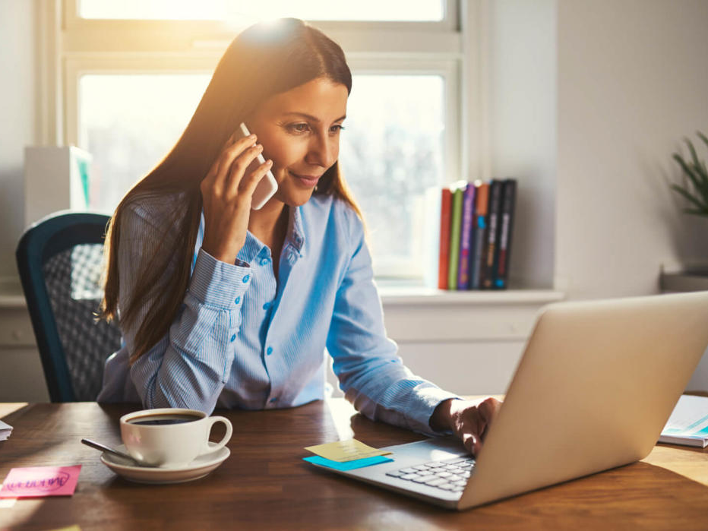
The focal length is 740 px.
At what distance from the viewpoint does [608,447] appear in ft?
2.73

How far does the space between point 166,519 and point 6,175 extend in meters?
1.87

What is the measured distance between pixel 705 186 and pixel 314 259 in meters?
1.42

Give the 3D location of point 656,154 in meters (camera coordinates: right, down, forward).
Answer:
(0.93, -0.34, 2.32)

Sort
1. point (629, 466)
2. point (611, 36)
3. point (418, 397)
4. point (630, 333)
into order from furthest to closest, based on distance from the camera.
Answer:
point (611, 36) > point (418, 397) > point (629, 466) > point (630, 333)

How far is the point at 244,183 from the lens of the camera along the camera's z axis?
1173 mm

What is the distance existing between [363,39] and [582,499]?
2.00 metres

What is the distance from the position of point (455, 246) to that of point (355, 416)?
4.15 ft

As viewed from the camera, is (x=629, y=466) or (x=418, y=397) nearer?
(x=629, y=466)

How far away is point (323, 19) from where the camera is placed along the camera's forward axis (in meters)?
2.50

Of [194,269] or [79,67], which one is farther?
[79,67]

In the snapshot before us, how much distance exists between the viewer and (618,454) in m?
0.86

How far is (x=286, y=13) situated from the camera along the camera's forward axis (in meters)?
2.48

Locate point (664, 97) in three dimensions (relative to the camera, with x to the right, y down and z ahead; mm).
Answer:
(953, -517, 2322)

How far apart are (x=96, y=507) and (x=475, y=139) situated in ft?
6.83

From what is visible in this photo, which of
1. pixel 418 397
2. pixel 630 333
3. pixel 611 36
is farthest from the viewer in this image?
pixel 611 36

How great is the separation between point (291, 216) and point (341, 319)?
21 cm

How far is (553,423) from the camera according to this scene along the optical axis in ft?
2.43

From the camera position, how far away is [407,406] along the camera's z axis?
3.45ft

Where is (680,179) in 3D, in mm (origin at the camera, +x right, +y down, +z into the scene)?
(1008, -266, 2339)

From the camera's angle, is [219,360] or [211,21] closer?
[219,360]

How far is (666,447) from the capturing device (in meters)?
0.97

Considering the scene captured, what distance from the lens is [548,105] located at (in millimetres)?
2284
